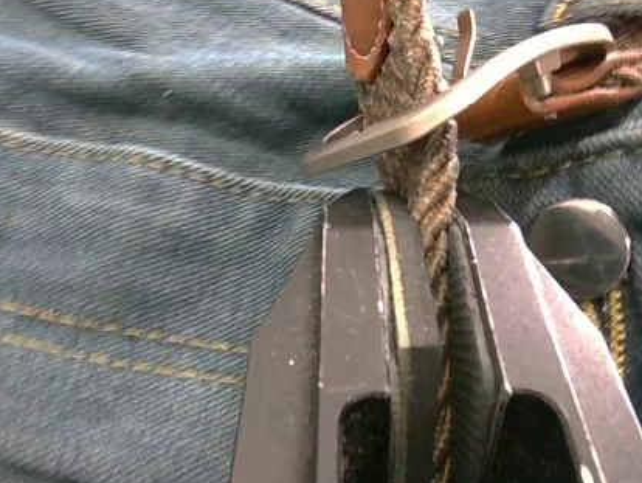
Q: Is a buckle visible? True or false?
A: true
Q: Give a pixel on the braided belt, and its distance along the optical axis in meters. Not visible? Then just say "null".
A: (419,143), 0.08 m
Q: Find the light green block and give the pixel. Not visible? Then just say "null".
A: null
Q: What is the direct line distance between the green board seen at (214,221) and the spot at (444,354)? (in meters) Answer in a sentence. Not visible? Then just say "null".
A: null
